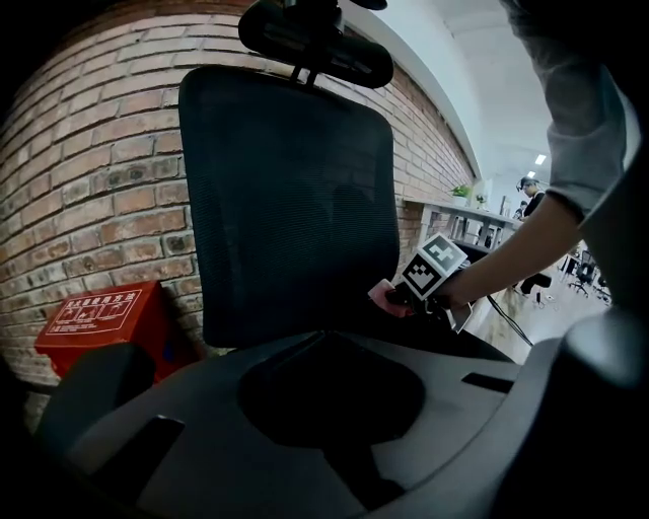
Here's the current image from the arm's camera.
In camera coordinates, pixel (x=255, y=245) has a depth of 23 cm.
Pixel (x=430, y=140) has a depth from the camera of 75 cm.
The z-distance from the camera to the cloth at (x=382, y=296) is 37 cm.
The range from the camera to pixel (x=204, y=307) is 18 cm.
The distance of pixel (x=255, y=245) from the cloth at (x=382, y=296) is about 32 cm.
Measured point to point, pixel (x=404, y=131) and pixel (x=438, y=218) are 86 cm apart.
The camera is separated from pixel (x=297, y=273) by 28 cm.
